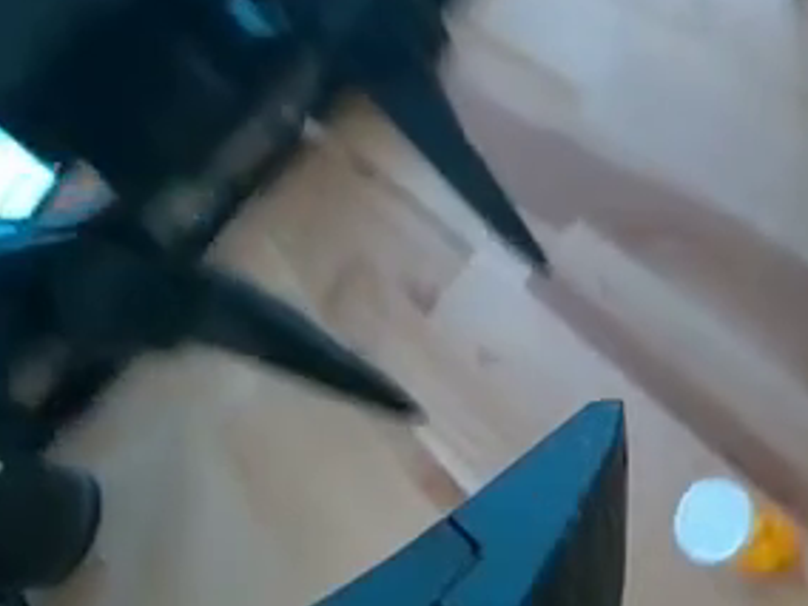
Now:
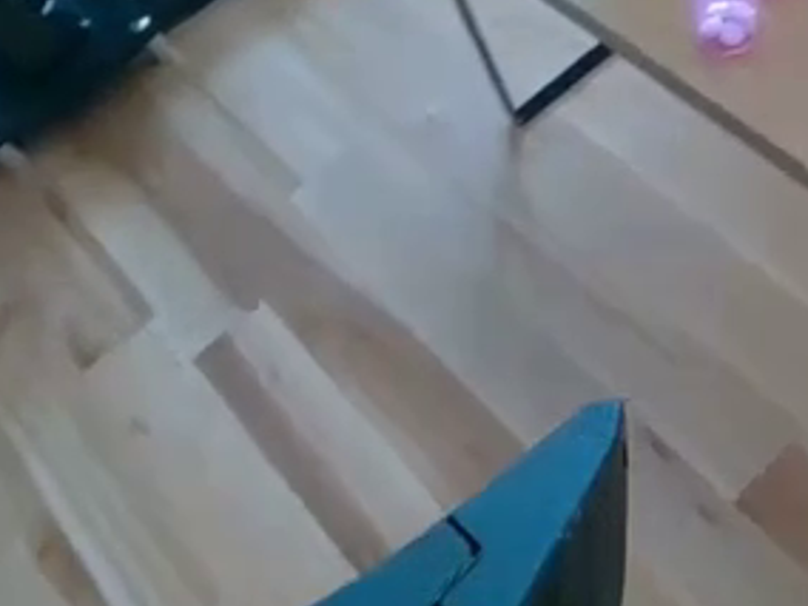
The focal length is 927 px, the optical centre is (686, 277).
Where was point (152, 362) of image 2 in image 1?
[485, 295]
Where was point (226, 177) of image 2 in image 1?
[512, 107]
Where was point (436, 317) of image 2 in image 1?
[758, 198]
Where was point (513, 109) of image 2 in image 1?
out of view
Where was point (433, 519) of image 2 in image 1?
[805, 403]
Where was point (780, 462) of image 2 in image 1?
out of view
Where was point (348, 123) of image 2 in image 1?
[619, 27]
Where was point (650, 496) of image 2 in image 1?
out of view
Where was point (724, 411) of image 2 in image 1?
out of view
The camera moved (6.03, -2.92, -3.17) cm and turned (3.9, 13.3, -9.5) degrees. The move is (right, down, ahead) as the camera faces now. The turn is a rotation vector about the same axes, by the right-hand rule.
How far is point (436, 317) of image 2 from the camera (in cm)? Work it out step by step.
Match in image 1: (758, 198)
Lens distortion: small
Corrected for the turn = (758, 198) rotated by (-3.9, -13.3, 9.5) degrees = (549, 256)
Disparity in x = 549 - 436 = 113 px
Pixels from centre = 549 - 686 = -137 px
Depth = (focal length · move right - pixels from centre · move ahead) / disparity = (927 · 6.03 - (-137) · (-3.17)) / 113 = (5589.81 - 434.29) / 113 = 5155.52 / 113 = 45.6 cm
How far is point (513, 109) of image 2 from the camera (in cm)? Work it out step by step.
Match in image 1: out of view, so can't triangulate
Depth by eye ≈ 50.6 cm
